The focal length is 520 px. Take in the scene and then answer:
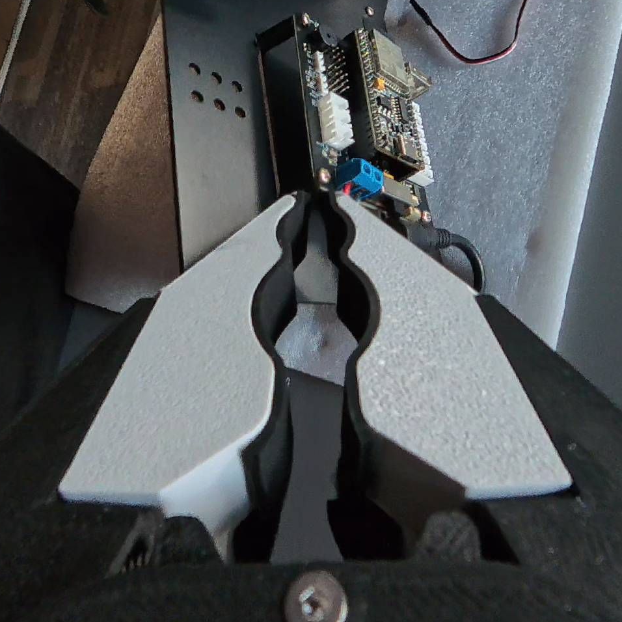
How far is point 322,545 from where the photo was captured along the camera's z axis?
0.772ft

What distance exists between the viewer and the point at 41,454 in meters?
0.07

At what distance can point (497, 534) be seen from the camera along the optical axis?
0.06 m

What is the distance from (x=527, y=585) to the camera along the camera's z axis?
5.5 cm

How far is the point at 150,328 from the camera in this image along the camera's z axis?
9.1 centimetres

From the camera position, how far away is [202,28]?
15.9cm

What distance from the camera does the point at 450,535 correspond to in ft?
0.20

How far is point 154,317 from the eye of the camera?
0.304 feet
